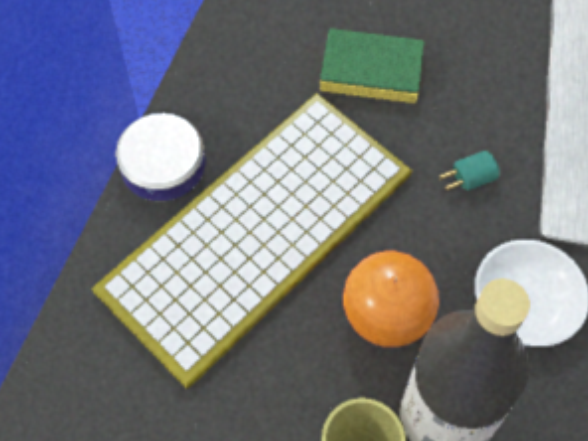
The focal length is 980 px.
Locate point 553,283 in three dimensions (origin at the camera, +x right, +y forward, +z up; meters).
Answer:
(0.240, 0.920, -0.057)

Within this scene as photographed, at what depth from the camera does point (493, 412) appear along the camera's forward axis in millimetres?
682

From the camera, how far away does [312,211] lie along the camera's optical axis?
0.941 meters

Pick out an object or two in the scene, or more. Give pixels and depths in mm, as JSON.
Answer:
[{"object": "can", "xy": [161, 157], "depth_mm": 942}, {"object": "bowl", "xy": [545, 287], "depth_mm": 919}, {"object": "plug", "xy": [473, 171], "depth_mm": 949}]

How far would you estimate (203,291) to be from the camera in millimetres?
902

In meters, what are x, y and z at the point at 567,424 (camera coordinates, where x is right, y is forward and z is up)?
(0.236, 0.869, -0.175)

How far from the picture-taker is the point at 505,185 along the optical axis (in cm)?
96.9

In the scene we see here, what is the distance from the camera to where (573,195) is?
951 mm

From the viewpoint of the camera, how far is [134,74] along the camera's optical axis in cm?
207.9

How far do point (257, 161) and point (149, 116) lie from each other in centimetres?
11.6

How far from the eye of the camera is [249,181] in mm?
955

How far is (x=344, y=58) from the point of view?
1.006m
